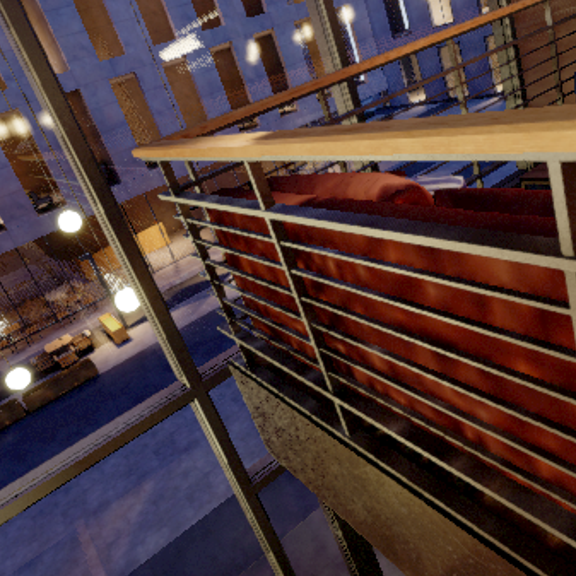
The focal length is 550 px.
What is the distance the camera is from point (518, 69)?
16.4 feet

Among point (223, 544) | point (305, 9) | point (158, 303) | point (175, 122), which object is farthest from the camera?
point (305, 9)

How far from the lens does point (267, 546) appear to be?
4516 millimetres

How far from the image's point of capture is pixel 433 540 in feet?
5.74

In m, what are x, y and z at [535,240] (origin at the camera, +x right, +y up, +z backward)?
(0.43, 0.08, -0.90)

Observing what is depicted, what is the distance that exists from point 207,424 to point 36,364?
51.4 feet

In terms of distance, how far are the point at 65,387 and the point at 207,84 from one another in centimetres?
1192

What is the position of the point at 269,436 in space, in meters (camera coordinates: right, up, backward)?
(-0.08, -0.76, -2.88)

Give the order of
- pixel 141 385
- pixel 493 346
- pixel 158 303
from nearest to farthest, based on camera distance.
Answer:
pixel 493 346, pixel 158 303, pixel 141 385

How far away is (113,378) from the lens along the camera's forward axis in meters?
16.3

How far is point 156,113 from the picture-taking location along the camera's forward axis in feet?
66.0

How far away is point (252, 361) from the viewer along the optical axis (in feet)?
8.77

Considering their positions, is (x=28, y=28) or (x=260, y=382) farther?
(x=28, y=28)

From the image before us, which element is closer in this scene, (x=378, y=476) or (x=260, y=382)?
(x=378, y=476)

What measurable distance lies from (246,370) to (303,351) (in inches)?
20.6

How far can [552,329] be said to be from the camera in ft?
3.44

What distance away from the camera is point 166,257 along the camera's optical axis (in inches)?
977

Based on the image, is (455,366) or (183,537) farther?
(183,537)

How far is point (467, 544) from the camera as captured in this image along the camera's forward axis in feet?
5.10

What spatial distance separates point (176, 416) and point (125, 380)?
3.25 meters

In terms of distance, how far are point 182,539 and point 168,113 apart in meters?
15.3

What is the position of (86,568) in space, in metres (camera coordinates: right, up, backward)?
(-3.42, -4.81, -10.06)

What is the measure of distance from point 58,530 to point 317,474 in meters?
10.5
